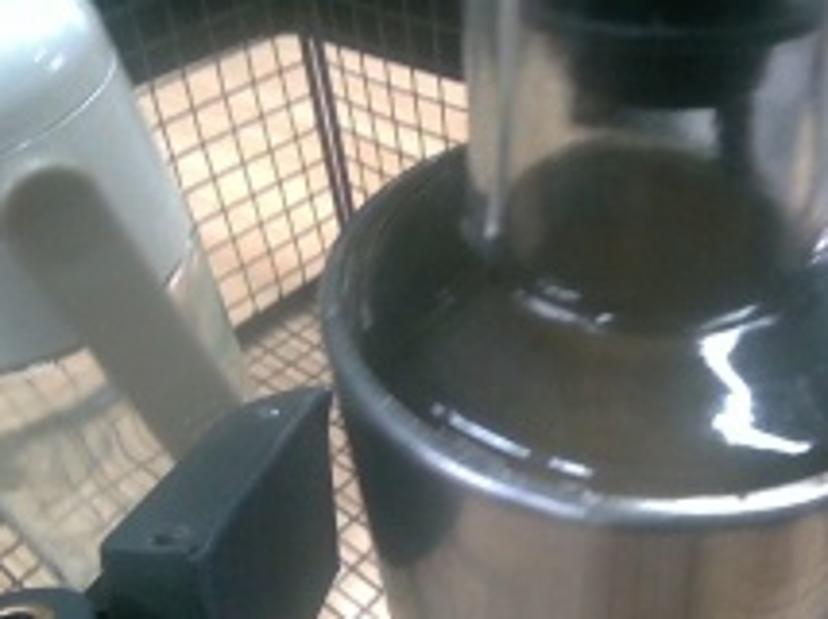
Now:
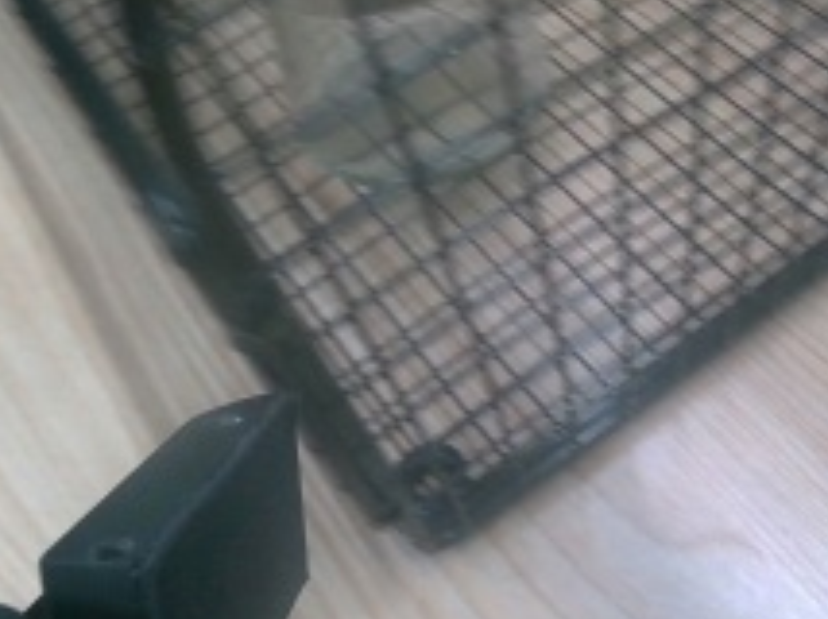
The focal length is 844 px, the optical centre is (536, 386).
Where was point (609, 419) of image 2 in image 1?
out of view
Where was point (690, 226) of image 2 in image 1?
out of view
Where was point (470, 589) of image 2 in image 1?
out of view
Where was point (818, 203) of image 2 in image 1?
out of view
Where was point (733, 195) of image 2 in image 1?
out of view
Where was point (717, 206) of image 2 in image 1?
out of view
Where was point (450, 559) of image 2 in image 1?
out of view
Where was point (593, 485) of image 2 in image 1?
out of view
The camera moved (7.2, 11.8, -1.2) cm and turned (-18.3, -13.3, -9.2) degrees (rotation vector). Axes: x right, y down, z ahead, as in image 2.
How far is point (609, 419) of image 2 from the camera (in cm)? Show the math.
In image 1: out of view, so can't triangulate
Depth ≈ 17.1 cm
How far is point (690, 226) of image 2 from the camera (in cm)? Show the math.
In image 1: out of view, so can't triangulate
Depth ≈ 19.9 cm
